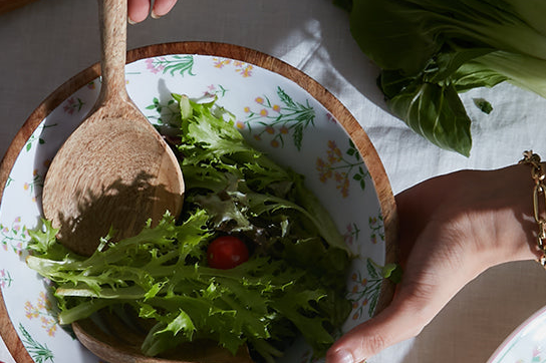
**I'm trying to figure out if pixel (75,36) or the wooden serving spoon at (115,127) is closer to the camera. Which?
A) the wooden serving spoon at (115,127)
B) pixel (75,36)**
A) the wooden serving spoon at (115,127)

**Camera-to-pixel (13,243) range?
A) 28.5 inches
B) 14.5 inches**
A) 28.5 inches

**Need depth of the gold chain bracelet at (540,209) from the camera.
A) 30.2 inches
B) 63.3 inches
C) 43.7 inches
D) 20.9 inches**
A) 30.2 inches

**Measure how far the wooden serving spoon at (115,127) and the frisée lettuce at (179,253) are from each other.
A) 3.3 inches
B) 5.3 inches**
A) 3.3 inches

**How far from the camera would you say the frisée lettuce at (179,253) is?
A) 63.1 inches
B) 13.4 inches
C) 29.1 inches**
C) 29.1 inches

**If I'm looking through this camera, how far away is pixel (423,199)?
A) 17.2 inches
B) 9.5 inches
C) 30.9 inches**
C) 30.9 inches

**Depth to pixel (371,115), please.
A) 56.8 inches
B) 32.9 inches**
B) 32.9 inches

